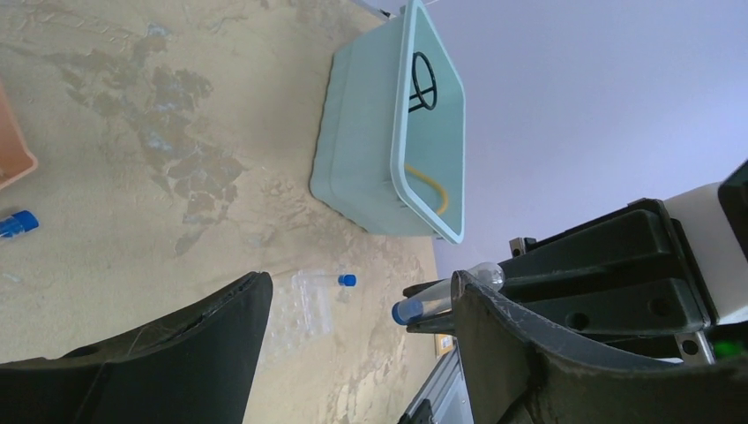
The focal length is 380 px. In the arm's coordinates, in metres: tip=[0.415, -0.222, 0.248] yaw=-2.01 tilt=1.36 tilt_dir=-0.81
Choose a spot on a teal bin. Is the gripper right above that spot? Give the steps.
Teal bin: pixel (353, 150)
Going straight down, the gripper lands at: (77, 303)
Gap right in the image ≈ 0.211 m
Gap up in the image ≈ 0.192 m
Image right, in the arm's axes = (cos(yaw), sin(yaw)) = (cos(-2.01), sin(-2.01)) = (-0.425, -0.905)
Image up, in the arm's axes = (-sin(yaw), cos(yaw)) = (0.905, -0.425)
Move = gap right × image right + gap up × image up = 0.211 × (-0.425, -0.905) + 0.192 × (0.905, -0.425) = (0.084, -0.273) m
Target = tip + move = (0.415, -0.222) + (0.084, -0.273) = (0.499, -0.495) m
Length of the move = √(0.084² + (-0.273)²) = 0.286 m
Lined up (within 0.02 m)? 0.286 ≥ 0.02, so no
